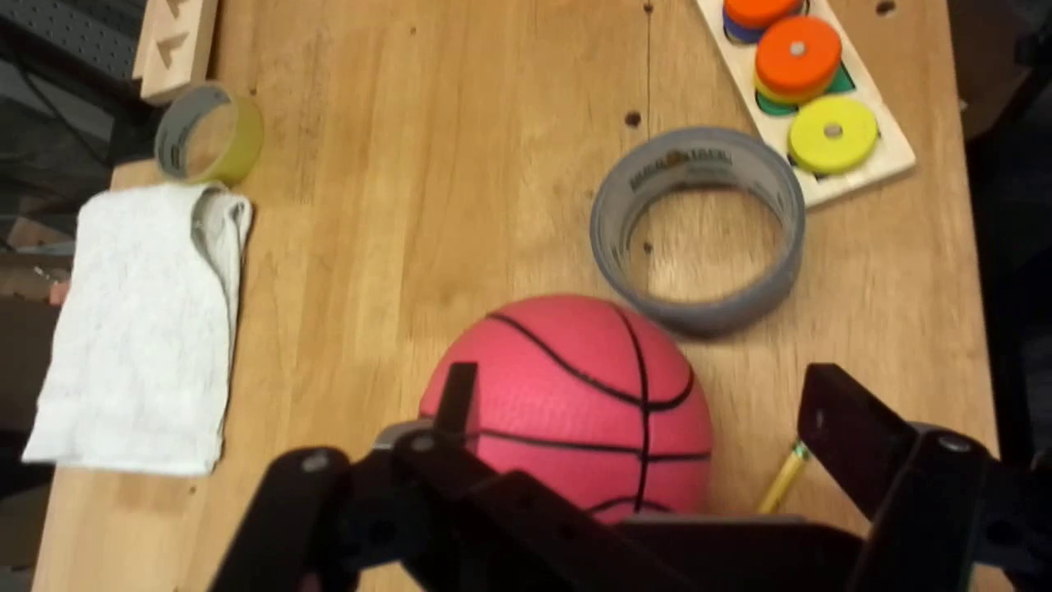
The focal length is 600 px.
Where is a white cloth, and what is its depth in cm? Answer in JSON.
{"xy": [147, 328], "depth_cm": 43.5}
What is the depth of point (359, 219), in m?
0.393
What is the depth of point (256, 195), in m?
0.435
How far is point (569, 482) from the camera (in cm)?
20.1
